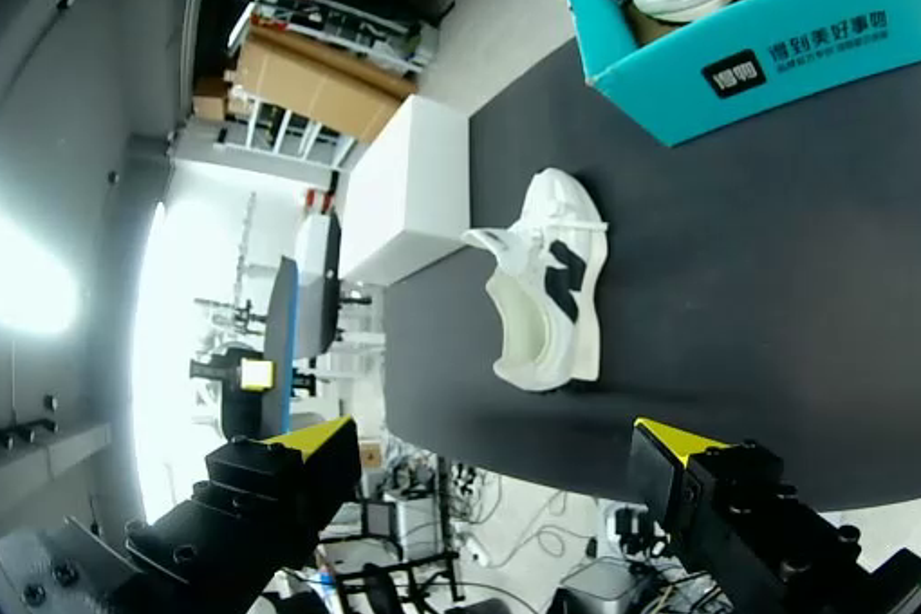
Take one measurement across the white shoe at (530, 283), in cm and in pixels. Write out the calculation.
Actual span ≈ 14.3 cm
Endpoints: (489, 293), (601, 267)
Span in pixels = √((601 - 489)² + (293 - 267)²) = 115 px
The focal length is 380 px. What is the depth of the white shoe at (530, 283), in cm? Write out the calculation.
Depth = focal length · actual span / span in pixels = 380 · 14.3 / 115 = 47.3 cm
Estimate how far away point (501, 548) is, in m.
1.584
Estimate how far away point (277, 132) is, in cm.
406.3
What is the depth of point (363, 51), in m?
2.844
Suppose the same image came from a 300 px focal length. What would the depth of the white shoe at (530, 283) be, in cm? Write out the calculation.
Depth = focal length · actual span / span in pixels = 300 · 14.3 / 115 = 37.3 cm
